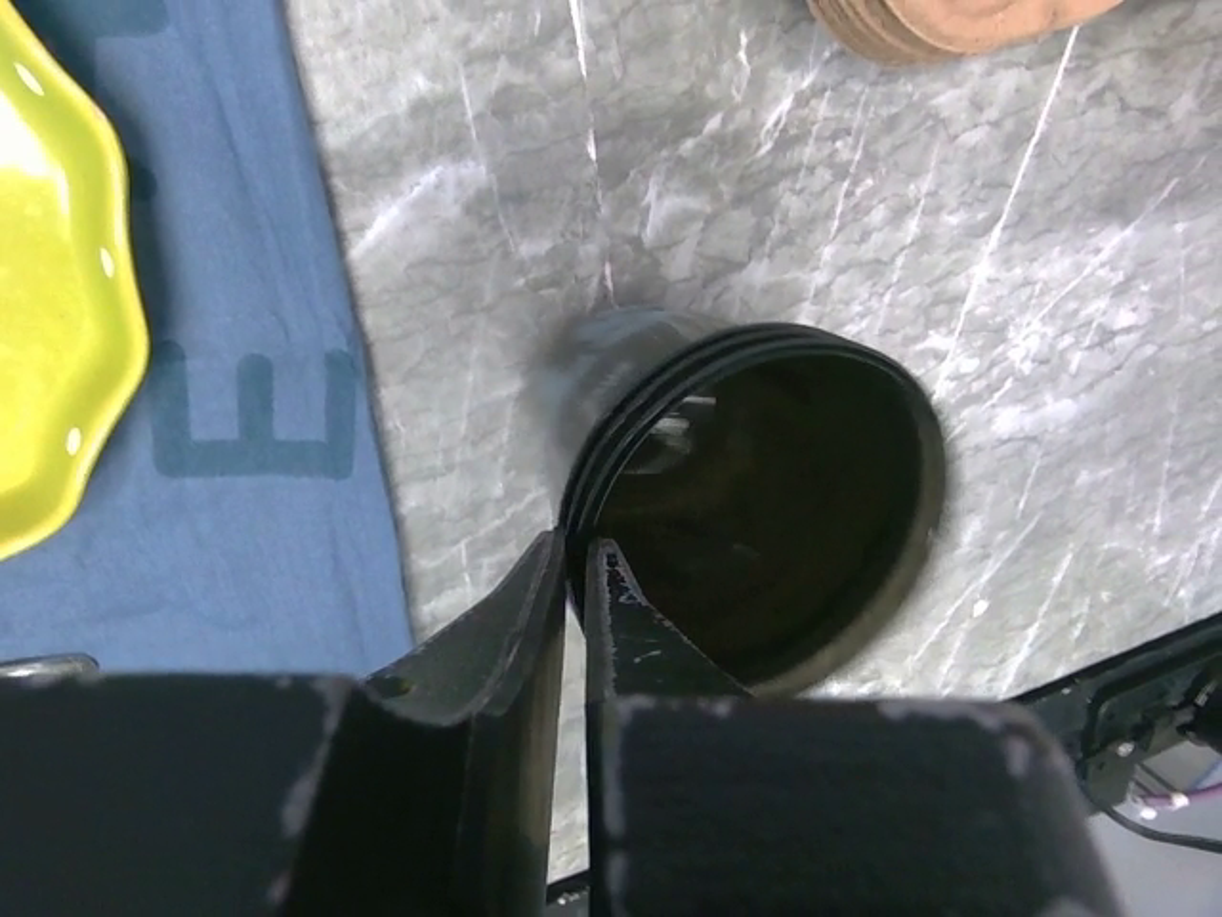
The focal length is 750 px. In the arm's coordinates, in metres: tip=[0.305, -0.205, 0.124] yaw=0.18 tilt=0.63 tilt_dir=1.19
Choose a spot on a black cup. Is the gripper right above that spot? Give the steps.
Black cup: pixel (783, 488)
Going straight down, the gripper lands at: (471, 405)
Gap right in the image ≈ 0.067 m
Gap up in the image ≈ -0.007 m
Image right, in the arm's axes = (cos(yaw), sin(yaw)) = (cos(0.18), sin(0.18)) = (0.984, 0.179)
Image up, in the arm's axes = (-sin(yaw), cos(yaw)) = (-0.179, 0.984)
Move = gap right × image right + gap up × image up = 0.067 × (0.984, 0.179) + (-0.007) × (-0.179, 0.984) = (0.067, 0.005) m
Target = tip + move = (0.305, -0.205) + (0.067, 0.005) = (0.372, -0.200) m
Distance to move = √(0.067² + 0.005²) = 0.067 m
Lined up (within 0.02 m)? 0.067 ≥ 0.02, so no
